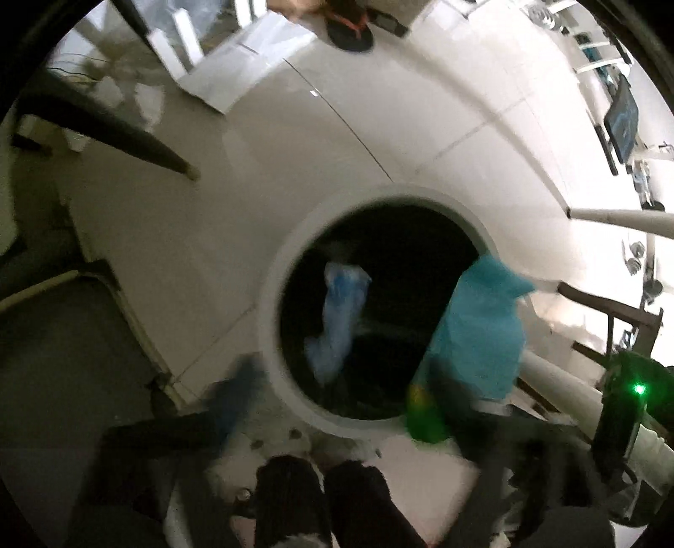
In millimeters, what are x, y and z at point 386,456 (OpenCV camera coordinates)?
(134, 504, 642)

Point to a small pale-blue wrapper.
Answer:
(341,316)

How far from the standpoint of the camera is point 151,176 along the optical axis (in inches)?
13.75

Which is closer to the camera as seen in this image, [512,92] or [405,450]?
[512,92]

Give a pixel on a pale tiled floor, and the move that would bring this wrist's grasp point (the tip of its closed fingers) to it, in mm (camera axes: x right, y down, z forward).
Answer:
(379, 110), offset (73, -366, 278)

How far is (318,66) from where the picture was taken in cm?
36.3

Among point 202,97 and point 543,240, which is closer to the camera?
point 202,97

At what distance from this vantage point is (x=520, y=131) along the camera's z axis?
1.557 feet

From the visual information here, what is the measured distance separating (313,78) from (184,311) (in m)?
0.498

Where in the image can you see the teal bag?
(480, 332)

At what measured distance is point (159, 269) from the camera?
1.290ft

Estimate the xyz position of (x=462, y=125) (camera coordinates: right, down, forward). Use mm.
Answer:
(267, -349, 445)

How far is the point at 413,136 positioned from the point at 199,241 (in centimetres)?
44.4

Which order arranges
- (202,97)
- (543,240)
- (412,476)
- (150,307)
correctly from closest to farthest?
(202,97), (150,307), (543,240), (412,476)

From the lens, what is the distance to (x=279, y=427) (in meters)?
0.487

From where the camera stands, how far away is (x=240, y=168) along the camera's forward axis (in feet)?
1.272

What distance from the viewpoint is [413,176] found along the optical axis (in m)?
0.454

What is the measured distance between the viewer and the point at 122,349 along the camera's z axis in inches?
13.68

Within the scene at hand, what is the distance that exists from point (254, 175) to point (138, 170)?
0.784ft

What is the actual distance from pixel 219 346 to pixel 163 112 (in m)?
0.470
